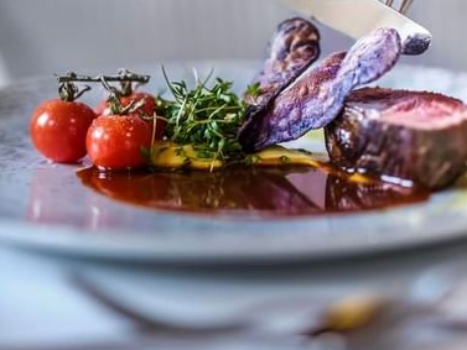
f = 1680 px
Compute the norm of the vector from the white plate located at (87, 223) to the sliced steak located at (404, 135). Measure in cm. Approximately 10.6 cm
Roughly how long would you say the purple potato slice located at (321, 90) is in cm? Approximately 6.5 cm
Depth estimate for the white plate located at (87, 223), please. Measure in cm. Approximately 49.7 cm
